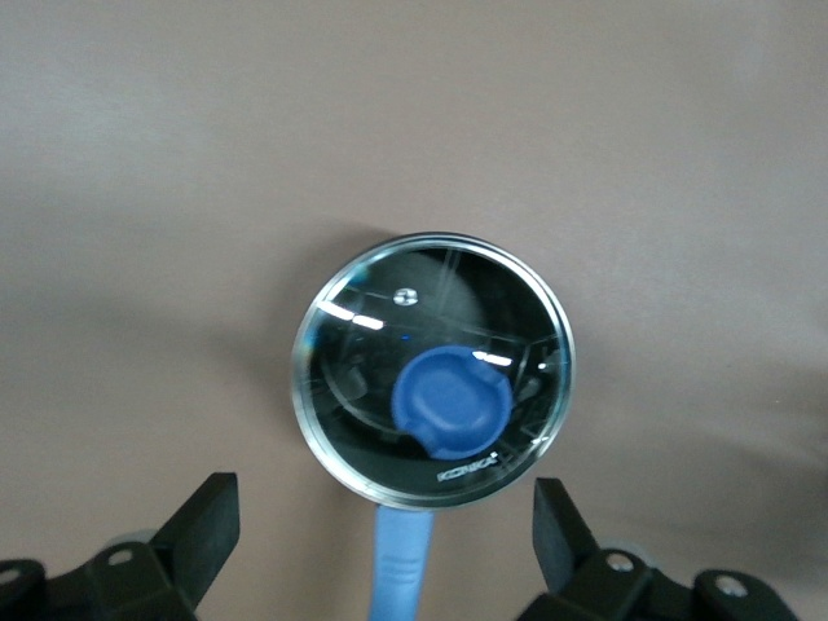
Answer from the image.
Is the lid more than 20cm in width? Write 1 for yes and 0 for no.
0
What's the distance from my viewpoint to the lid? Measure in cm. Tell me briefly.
Estimated at 30.2cm.
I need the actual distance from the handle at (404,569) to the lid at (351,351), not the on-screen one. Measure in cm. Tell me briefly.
It's about 14.1cm.
